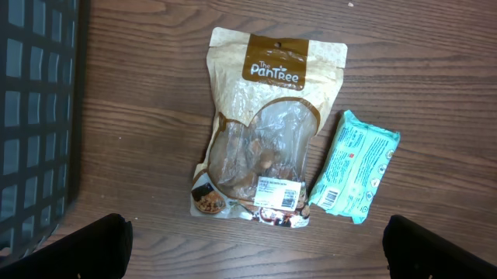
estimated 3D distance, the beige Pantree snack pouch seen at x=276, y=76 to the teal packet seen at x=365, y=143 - 5 in
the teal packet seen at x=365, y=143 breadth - 3 in
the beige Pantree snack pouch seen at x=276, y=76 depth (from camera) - 11 in
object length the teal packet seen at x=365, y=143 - 5 in
